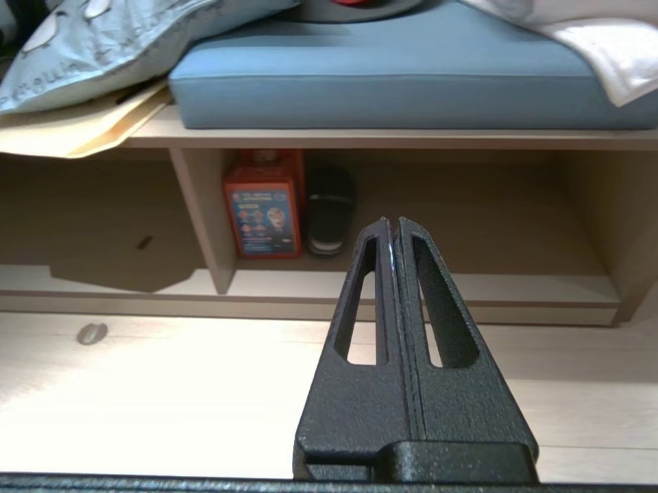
How far into the scene is the shoe shelf at column 499, row 289, counting from the camera?
Answer:
Approx. 0.877 m.
How far into the scene is the spot at pixel column 252, row 463, counting from the camera?
Answer:
Approx. 0.749 m.
How far into the scene is the spot at pixel column 188, row 260, counting from the camera?
Answer:
Approx. 1.000 m.
How far into the scene is the spot at pixel column 18, row 27, counting from the camera?
Answer:
Approx. 0.828 m.
How far into the scene is the spot at pixel column 81, row 467, counting from the camera?
Answer:
Approx. 0.745 m.
How far into the scene is the spot at pixel column 590, row 470, counting from the camera?
Answer:
Approx. 0.692 m.
is the spot at pixel column 272, row 395 further away than 1 m from cam
(yes/no)
Answer:
No.
Give the depth of the spot at pixel column 158, row 367 relative to the camera.
Answer:
Approx. 0.897 m.
